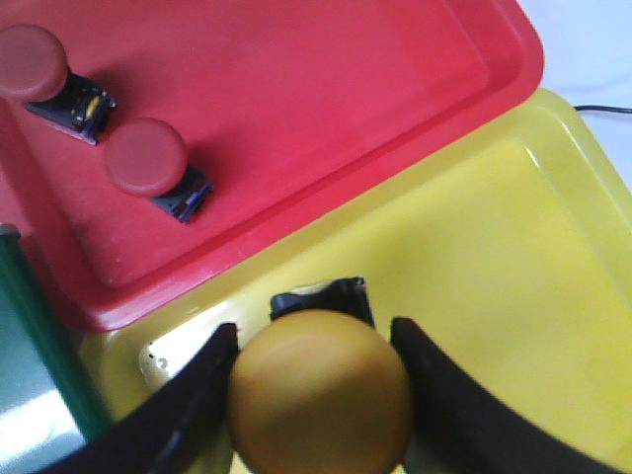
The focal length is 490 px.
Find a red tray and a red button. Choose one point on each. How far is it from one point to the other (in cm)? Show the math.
Red tray: pixel (299, 103), depth ≈ 32.0 cm
Red button: pixel (34, 66), depth ≈ 23.3 cm
Offset across the image ≈ 12.4 cm
Depth offset = 32.0 − 23.3 = 8.7 cm
Distance = √(offset across the image² + depth offset²) = √(12.4² + 8.7²) = 15.1 cm
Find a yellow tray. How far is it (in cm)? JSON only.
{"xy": [497, 242], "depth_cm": 31.4}
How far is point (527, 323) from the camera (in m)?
0.307
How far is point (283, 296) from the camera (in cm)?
11.0
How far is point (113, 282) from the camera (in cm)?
29.2
